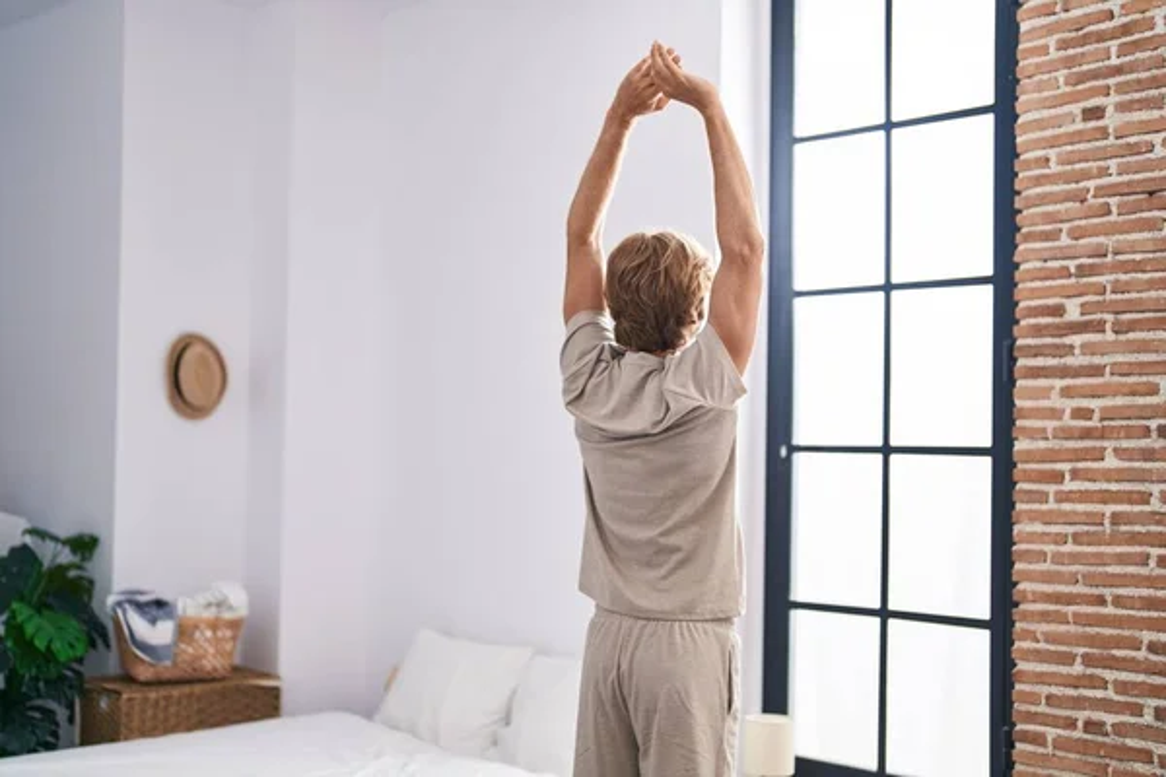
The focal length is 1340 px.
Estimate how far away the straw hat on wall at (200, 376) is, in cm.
508.2
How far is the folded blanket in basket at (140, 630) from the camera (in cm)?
464.1
